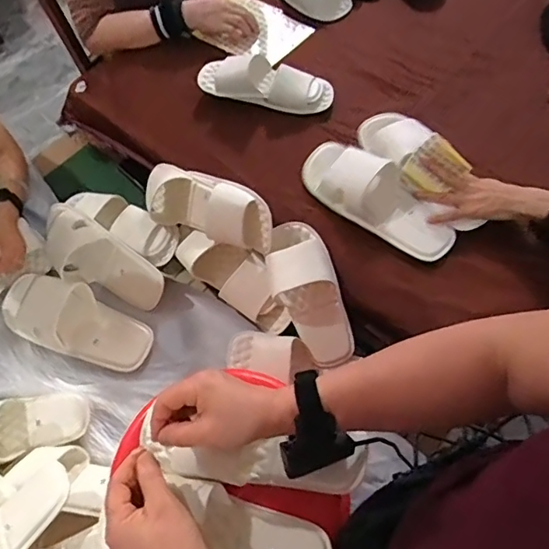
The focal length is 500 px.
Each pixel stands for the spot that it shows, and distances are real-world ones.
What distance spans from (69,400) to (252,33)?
0.799 metres

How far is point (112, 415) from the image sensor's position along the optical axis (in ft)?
2.609

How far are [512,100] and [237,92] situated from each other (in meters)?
0.519

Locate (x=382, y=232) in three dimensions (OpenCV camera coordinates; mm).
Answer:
(177, -68, 821)

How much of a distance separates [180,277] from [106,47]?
1.787 ft

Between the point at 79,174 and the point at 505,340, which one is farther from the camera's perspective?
the point at 79,174

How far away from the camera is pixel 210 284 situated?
89.5 centimetres

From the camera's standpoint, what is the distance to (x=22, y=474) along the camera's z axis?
2.300 ft

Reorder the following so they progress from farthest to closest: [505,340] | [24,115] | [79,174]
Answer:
1. [24,115]
2. [79,174]
3. [505,340]

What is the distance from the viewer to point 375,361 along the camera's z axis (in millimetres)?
448

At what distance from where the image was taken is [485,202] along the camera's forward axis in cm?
79.5

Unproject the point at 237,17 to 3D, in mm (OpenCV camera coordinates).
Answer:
(-75, -521, 1019)

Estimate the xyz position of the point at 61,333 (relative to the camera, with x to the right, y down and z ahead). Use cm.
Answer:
(-36.6, 10.1, 86.1)

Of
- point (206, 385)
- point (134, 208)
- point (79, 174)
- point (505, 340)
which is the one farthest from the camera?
point (79, 174)

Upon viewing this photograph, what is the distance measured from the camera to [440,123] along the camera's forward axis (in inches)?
40.03

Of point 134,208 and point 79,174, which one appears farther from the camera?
point 79,174

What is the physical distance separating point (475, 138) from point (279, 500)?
0.805 metres

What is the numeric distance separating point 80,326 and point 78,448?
0.205 metres

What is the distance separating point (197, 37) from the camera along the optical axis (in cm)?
104.1

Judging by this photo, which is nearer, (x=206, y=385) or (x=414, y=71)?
(x=206, y=385)

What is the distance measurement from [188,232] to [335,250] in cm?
28.6

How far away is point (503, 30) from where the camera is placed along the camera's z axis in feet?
3.286

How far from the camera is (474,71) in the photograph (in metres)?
0.972
